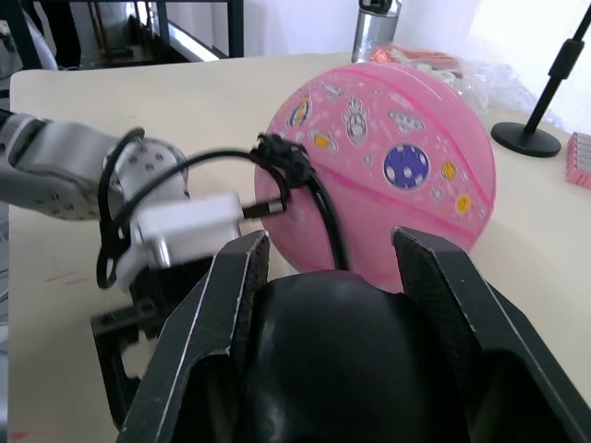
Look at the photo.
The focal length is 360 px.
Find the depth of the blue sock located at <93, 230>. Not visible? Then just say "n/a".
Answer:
n/a
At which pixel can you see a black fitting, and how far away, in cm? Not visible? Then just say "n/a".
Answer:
<276, 158>, 20.4 centimeters
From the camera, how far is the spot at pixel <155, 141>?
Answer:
about 24.2 centimeters
